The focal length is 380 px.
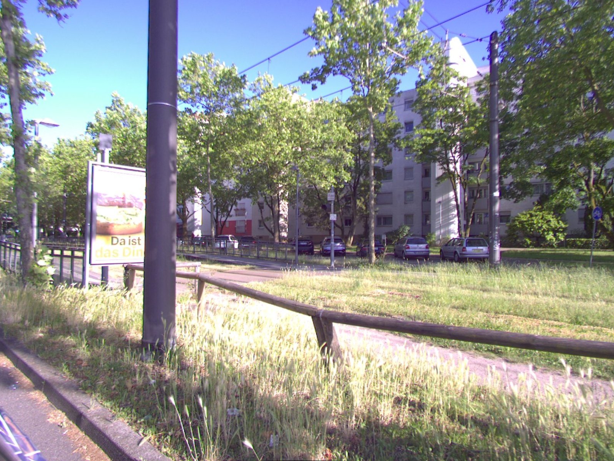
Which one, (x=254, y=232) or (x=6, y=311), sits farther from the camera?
(x=254, y=232)

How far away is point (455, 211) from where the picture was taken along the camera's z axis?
3933 cm

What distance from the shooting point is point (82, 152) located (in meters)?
41.9

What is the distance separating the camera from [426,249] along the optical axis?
24.0 meters

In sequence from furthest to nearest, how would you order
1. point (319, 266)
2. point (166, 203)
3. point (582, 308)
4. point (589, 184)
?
point (589, 184)
point (319, 266)
point (582, 308)
point (166, 203)

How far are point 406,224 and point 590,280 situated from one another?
35830 mm

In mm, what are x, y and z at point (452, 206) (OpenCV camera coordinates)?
(14934, -2399, 39410)

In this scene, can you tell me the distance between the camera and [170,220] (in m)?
4.00

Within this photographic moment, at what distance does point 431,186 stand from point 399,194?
6.43 meters

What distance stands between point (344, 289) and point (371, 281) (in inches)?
93.1

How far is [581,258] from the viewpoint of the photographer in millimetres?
22834

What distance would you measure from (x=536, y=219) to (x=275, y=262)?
87.6 feet

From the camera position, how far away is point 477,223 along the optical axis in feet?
137

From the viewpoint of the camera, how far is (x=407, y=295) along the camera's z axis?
896 centimetres

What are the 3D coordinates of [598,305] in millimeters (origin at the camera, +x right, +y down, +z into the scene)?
(5672, 1423, 7485)

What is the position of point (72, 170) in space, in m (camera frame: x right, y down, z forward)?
(-26.05, -6.46, 42.37)

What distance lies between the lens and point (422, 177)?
45687mm

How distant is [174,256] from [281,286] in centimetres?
619

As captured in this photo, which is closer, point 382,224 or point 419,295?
point 419,295

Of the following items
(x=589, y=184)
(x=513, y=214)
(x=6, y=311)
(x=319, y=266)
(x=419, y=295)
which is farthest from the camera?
(x=513, y=214)

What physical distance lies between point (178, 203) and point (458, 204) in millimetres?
33198

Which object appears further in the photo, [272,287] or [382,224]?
[382,224]

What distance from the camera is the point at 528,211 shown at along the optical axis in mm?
38951
